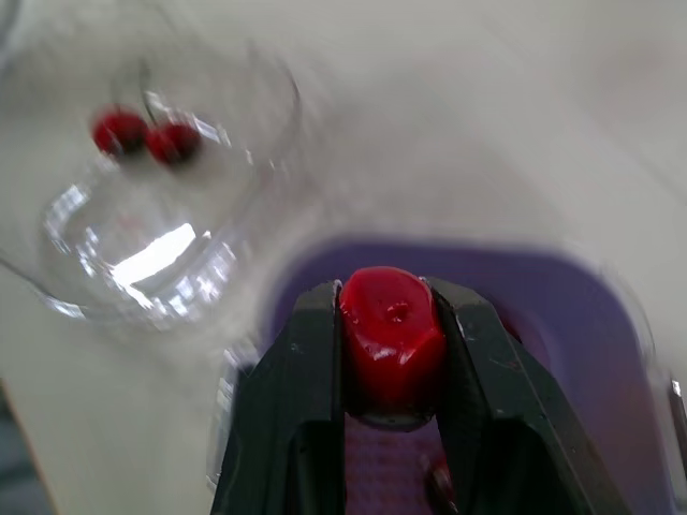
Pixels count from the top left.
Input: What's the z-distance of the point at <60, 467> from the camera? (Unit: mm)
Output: Along the camera's viewing axis, the point at <60, 467> is 209 mm out.
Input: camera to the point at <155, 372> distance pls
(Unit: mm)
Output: The depth of the point at <155, 372> is 223 mm.
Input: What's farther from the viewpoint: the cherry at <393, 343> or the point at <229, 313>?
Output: When the cherry at <393, 343> and the point at <229, 313> are compared by camera distance, the farther is the point at <229, 313>.
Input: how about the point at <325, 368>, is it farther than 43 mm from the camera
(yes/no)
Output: yes
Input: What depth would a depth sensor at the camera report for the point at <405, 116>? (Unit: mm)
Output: The point at <405, 116> has a depth from the camera of 279 mm.
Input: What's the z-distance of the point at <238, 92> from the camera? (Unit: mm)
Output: The z-distance from the camera to the point at <238, 92> is 285 mm.
